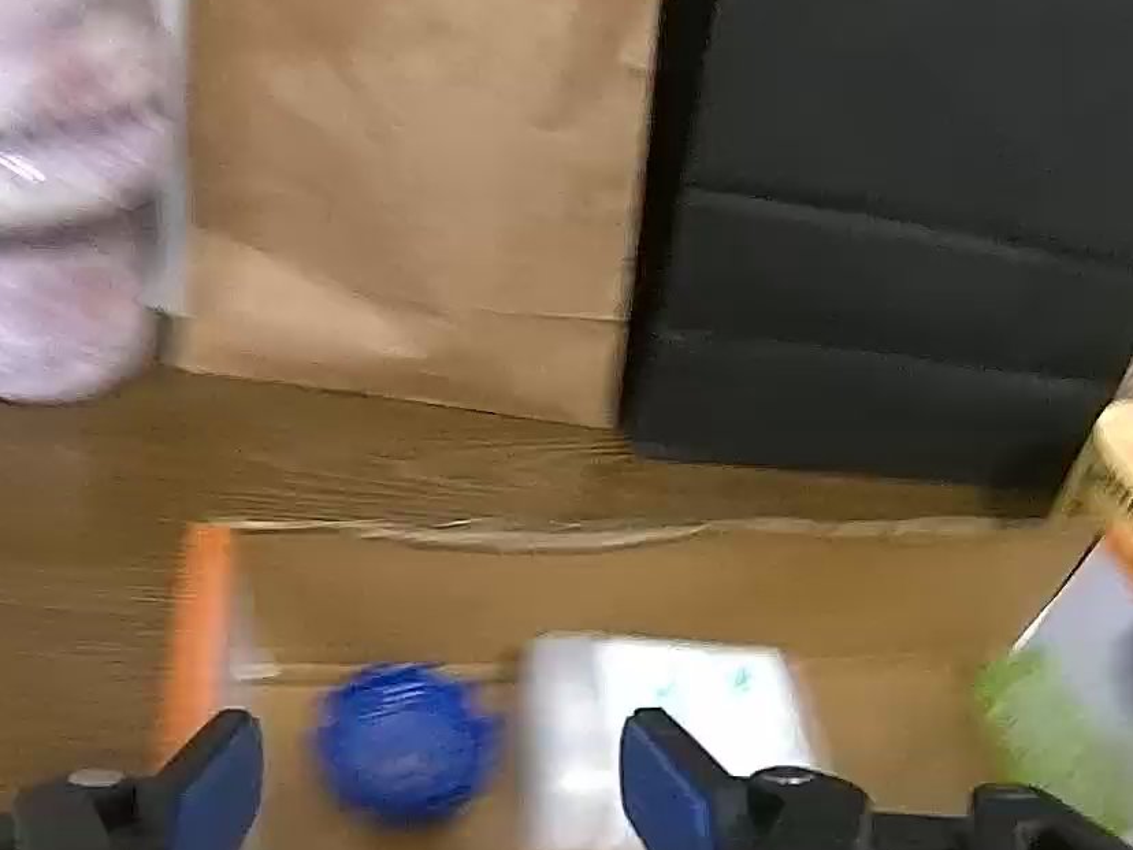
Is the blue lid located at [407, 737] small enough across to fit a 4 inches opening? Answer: Yes.
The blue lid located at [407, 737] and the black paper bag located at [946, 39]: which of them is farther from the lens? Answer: The black paper bag.
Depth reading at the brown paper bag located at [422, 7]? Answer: 15.3 inches.
